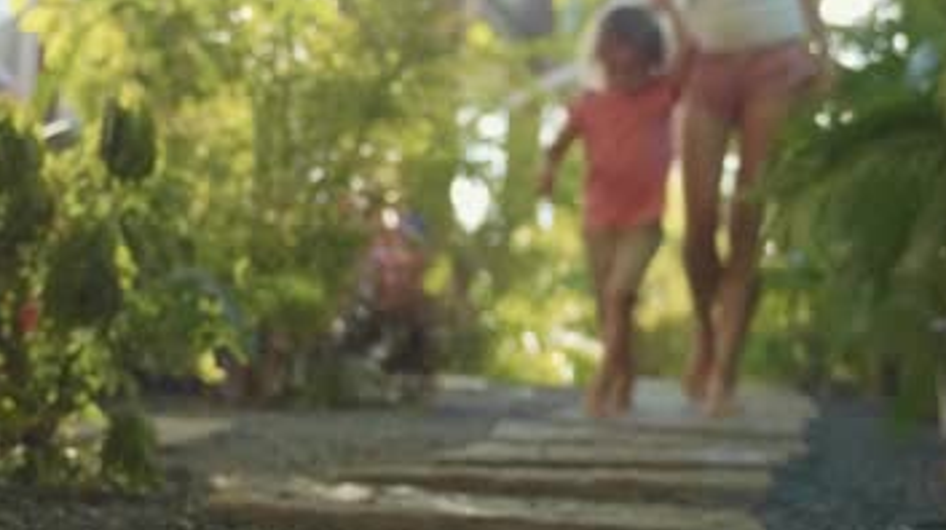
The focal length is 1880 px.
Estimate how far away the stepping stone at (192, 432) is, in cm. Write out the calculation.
Endpoints: (153, 426), (232, 426)
Real size ≈ 17.2 cm
Size in pixels = 232 - 153 = 79 px
Distance = focal length × real size / size in pixels = 1880 × 17.2 / 79 = 409.3 cm
